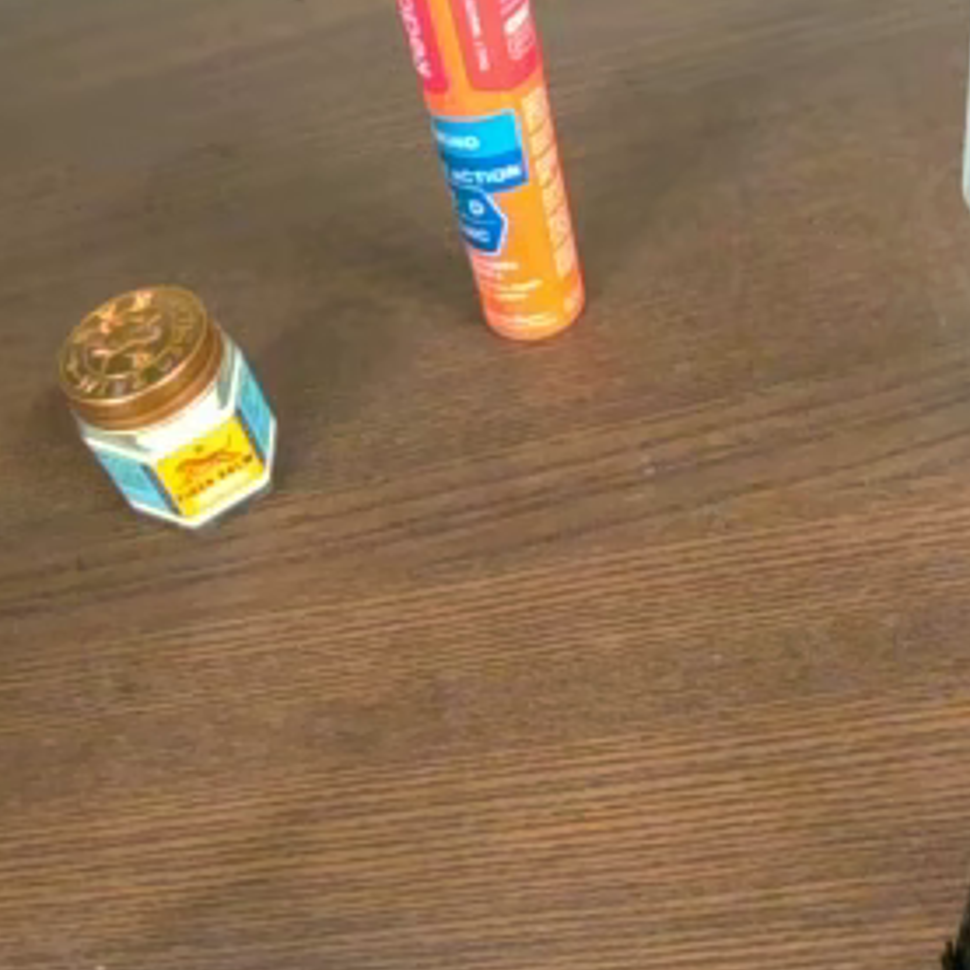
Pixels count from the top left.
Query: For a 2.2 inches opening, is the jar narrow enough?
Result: yep
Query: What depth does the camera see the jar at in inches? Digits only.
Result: 10.4
